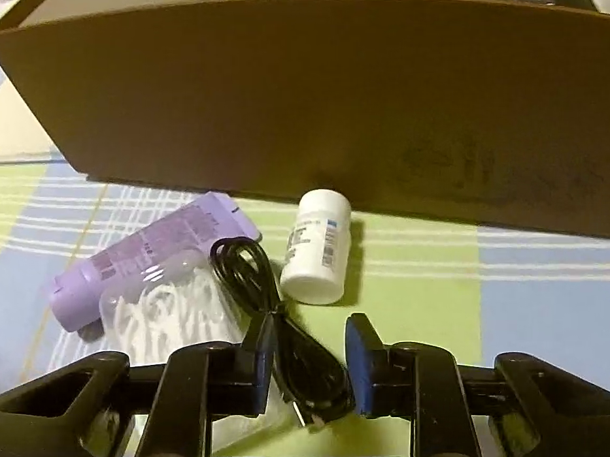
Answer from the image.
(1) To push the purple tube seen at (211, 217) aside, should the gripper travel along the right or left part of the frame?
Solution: Left
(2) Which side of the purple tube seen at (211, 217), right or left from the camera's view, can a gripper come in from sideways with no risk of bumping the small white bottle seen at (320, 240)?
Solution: Left
